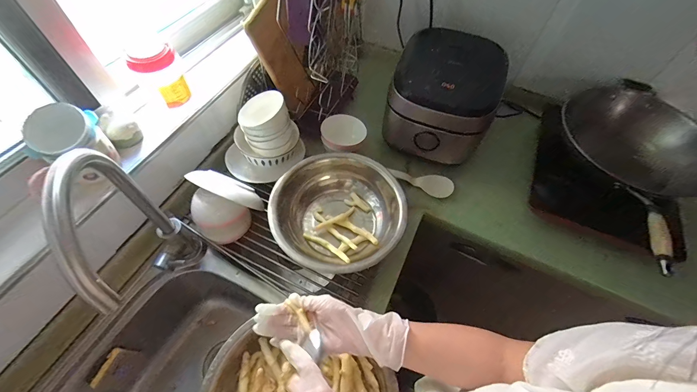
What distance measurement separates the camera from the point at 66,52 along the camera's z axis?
0.520m

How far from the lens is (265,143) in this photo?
0.716m

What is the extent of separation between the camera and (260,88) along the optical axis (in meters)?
0.764

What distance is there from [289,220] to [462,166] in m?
0.462

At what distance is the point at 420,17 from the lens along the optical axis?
0.891m

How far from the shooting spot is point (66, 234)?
12.22 inches

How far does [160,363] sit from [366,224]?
0.597 meters

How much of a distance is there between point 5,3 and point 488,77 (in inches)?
37.80

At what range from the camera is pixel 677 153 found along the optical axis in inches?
33.18

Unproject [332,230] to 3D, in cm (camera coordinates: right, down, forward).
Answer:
(-3.7, 7.9, 69.4)

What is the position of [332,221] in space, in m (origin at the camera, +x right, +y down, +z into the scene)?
(-0.036, 0.058, 0.699)

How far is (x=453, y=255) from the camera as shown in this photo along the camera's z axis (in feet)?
2.924

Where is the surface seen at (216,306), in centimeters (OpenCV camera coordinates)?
(-34.4, 28.9, 79.7)

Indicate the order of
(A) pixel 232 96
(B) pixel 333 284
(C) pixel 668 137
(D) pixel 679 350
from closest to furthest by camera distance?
(D) pixel 679 350, (B) pixel 333 284, (A) pixel 232 96, (C) pixel 668 137

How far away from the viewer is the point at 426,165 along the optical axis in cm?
79.6

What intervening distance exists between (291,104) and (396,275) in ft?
1.630

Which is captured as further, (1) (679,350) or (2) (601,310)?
(2) (601,310)

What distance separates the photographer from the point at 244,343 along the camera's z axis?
1.730 feet

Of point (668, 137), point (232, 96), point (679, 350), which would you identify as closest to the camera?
point (679, 350)

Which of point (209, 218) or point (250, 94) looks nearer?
point (209, 218)

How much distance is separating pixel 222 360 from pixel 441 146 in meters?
0.623

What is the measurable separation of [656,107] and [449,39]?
0.552 meters

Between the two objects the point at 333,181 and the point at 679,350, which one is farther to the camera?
the point at 333,181
